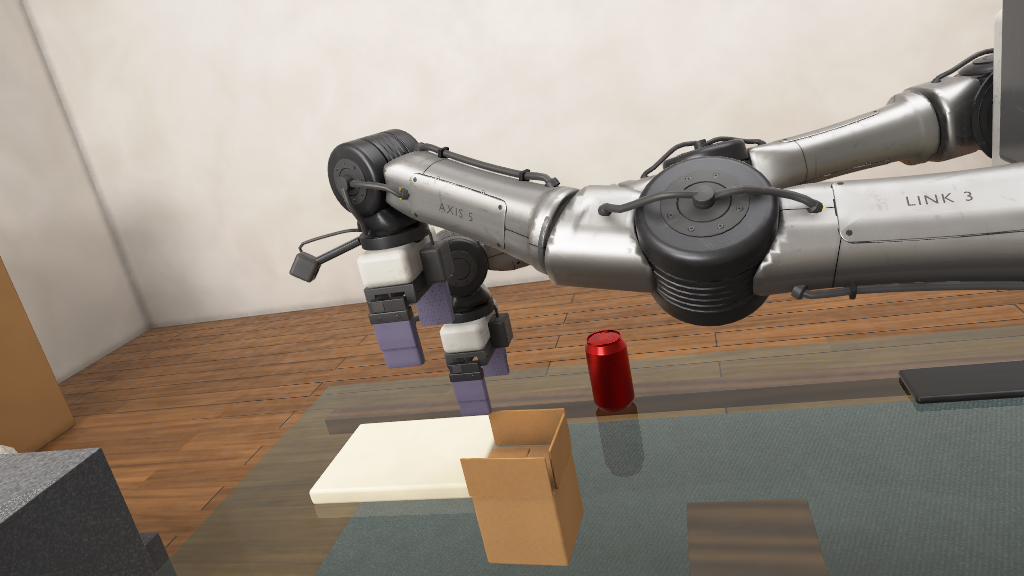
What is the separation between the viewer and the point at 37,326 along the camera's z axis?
3.26 m

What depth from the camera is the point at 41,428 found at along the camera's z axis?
8.694 feet

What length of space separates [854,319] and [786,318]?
8.31 inches

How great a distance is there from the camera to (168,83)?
11.059 feet

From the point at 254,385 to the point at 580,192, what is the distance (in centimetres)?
254.8

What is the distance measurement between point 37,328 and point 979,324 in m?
3.78

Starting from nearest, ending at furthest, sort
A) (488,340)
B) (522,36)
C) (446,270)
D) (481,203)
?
1. (481,203)
2. (446,270)
3. (488,340)
4. (522,36)

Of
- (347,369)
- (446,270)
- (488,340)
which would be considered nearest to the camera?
(446,270)

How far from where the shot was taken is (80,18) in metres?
3.35

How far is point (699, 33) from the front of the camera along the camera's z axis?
2815mm

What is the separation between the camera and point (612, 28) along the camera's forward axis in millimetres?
2875

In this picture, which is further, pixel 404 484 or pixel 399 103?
pixel 399 103

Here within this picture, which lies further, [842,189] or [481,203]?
[481,203]

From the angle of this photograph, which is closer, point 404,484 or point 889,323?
point 404,484

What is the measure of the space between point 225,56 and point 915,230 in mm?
3385

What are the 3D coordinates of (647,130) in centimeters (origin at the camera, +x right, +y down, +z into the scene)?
(57.6, -67.0, 298.9)

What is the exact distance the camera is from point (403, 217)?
676 mm

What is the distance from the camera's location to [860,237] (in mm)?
472

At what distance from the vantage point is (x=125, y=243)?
3.75 meters

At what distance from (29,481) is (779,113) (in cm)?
274.1

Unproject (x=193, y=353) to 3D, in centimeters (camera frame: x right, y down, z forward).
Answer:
(-151.9, 31.2, 335.0)

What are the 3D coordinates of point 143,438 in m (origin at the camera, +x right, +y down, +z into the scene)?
(-1.335, 0.545, 2.547)

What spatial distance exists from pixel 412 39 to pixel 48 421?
2.11 m
